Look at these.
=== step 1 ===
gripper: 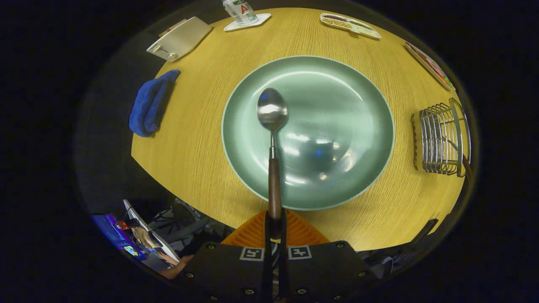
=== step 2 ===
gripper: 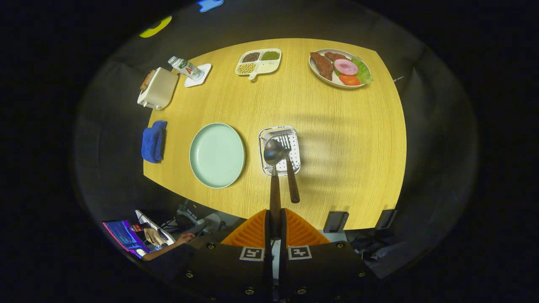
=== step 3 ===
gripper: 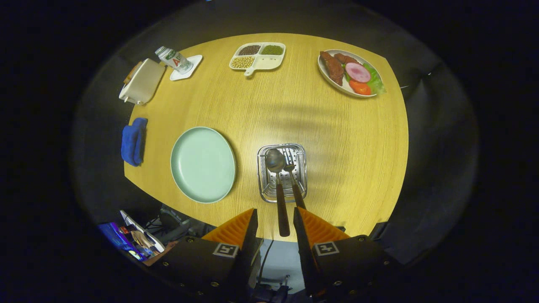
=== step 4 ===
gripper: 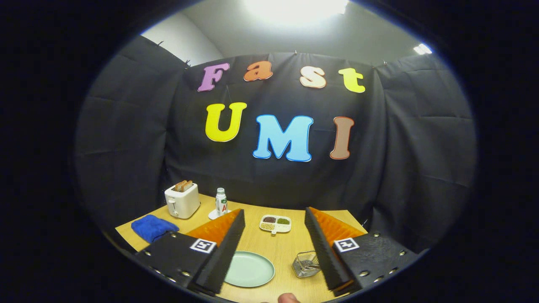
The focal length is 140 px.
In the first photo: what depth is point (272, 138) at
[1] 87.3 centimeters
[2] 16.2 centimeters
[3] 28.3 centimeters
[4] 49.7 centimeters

2

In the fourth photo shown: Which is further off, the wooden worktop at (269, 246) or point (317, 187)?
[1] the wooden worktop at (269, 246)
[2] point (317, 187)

2

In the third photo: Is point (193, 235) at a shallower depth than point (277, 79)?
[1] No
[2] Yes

1

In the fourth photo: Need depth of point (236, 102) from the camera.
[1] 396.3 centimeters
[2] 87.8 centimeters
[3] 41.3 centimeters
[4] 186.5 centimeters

2

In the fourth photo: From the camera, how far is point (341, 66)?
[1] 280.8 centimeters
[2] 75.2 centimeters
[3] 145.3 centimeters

2

